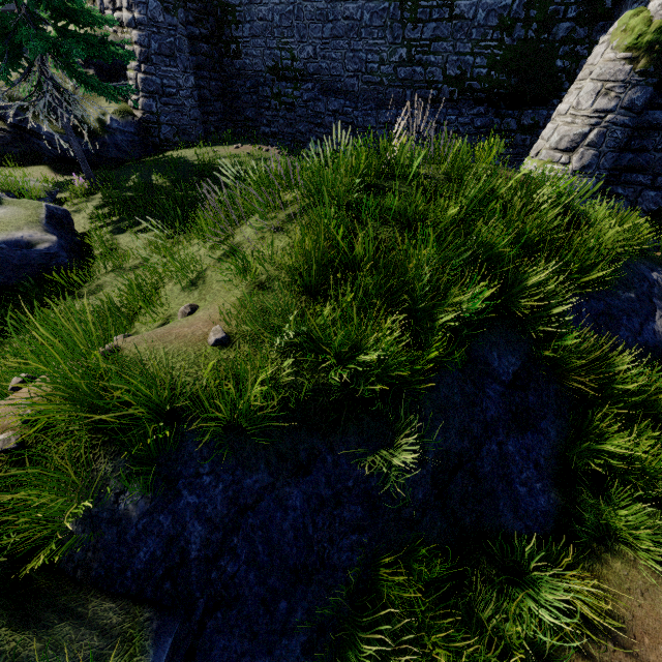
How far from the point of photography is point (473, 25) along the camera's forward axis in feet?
44.1

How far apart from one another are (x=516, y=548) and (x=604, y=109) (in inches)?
489

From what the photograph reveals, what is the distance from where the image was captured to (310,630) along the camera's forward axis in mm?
3742

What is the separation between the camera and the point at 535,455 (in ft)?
15.4

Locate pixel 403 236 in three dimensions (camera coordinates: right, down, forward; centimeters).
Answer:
(110, -143, 500)

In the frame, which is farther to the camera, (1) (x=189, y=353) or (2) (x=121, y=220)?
(2) (x=121, y=220)

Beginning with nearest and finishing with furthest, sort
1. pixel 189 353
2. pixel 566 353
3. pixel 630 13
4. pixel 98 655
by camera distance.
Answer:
pixel 98 655, pixel 189 353, pixel 566 353, pixel 630 13

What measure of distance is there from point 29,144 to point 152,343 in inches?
909

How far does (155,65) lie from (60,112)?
668 centimetres

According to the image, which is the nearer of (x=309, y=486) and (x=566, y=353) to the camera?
(x=309, y=486)

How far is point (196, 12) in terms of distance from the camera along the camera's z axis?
17250mm

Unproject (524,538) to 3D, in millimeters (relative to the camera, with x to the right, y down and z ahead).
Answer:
(2488, 2660, 4246)

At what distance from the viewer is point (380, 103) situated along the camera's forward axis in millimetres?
16641

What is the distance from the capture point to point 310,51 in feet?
55.3

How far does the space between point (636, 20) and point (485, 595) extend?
1456 cm

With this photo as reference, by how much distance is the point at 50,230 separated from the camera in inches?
336

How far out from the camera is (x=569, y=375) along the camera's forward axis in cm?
523

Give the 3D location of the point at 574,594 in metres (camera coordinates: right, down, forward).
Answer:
(2.85, 3.08, 3.87)

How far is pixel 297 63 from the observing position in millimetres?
17500

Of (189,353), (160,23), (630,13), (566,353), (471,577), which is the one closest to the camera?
(189,353)

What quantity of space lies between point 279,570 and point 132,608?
4.68 feet

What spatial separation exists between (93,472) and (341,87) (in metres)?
19.9

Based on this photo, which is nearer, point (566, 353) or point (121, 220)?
point (566, 353)
